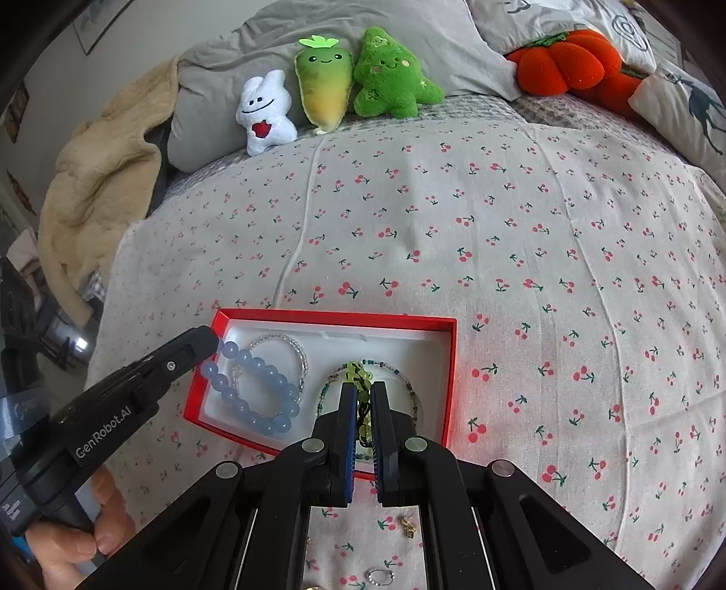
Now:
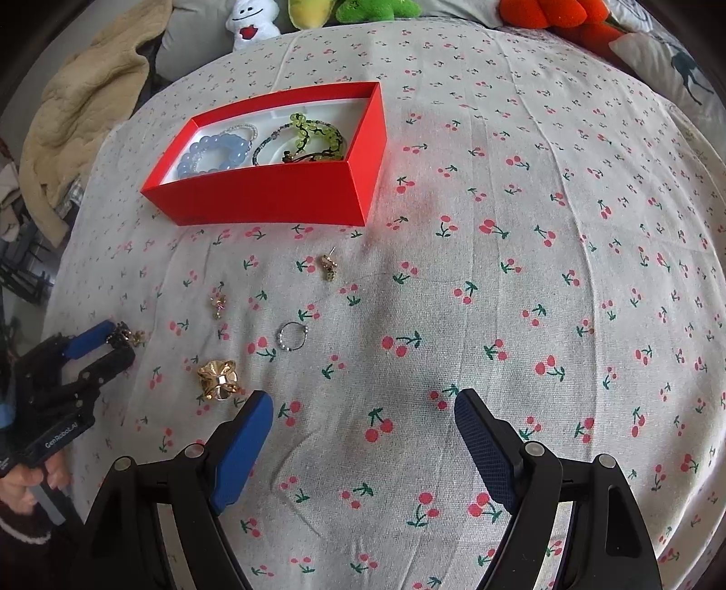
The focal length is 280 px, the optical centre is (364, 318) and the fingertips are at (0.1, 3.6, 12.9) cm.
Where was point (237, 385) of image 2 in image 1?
out of view
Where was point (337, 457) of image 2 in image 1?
out of view
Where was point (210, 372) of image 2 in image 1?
out of view
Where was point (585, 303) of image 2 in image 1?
[615, 521]
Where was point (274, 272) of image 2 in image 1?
[356, 528]
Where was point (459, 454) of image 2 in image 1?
out of view
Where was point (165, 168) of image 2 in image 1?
[202, 388]
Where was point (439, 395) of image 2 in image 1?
out of view
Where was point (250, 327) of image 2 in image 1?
[340, 568]
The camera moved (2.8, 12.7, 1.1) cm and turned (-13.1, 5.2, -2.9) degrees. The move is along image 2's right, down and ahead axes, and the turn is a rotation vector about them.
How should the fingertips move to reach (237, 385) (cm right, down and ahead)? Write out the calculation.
Same point in image 1: out of view, so can't triangulate
Depth by eye ≈ 14.2 cm
Right of the camera ≈ -7.1 cm
Down from the camera ≈ 3.7 cm
Offset = (right, down, depth) - fingertips = (-7.1, 3.7, 14.2) - (0.1, 3.6, 12.9) = (-7.2, 0.1, 1.3) cm
Between the fingers? no
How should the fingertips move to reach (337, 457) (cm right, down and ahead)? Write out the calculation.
Same point in image 1: out of view, so can't triangulate
Depth by eye ≈ 11.7 cm
Right of the camera ≈ -1.3 cm
Down from the camera ≈ 6.3 cm
Offset = (right, down, depth) - fingertips = (-1.3, 6.3, 11.7) - (0.1, 3.6, 12.9) = (-1.4, 2.7, -1.2) cm
Between the fingers? no
